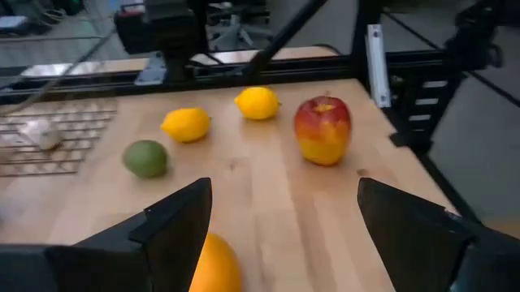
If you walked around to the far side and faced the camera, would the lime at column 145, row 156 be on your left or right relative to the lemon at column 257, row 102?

right

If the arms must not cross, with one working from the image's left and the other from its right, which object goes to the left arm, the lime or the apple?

the lime

